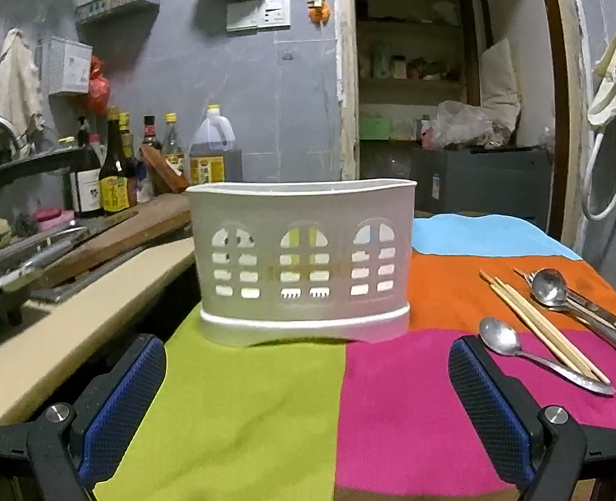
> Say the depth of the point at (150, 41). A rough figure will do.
about 82 centimetres
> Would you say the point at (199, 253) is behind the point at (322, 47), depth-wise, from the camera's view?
no
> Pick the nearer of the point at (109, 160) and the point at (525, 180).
the point at (109, 160)
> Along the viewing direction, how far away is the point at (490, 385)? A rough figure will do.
about 8 centimetres
